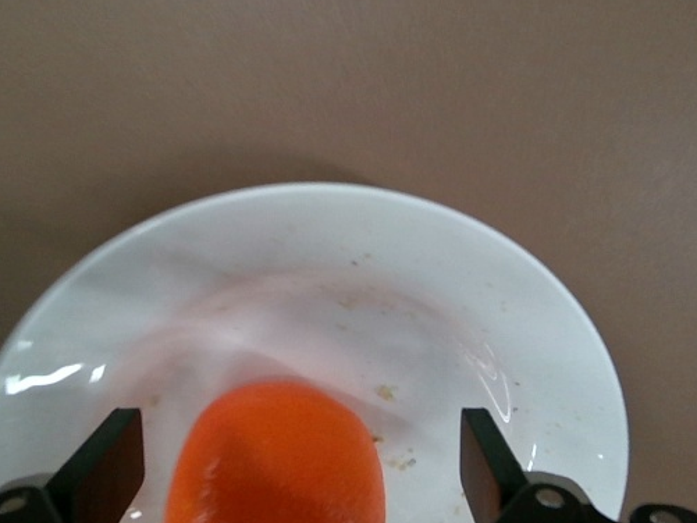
- For alignment with the plate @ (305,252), how much vertical motion in the tool frame does the gripper need? (in inches) Just the number. Count down as positive.
= -1.9
- How far laterally do the gripper fingers have to travel to be aligned with the orange? (in inches) Just the number. Positive means right.
= -0.3
- What's the camera's distance to the orange? (in inches) Just the number.
= 6.5
- vertical distance from gripper axis to the orange (end-effector frame)? (in inches) Just the number. Use signs: + is down.
= +0.6
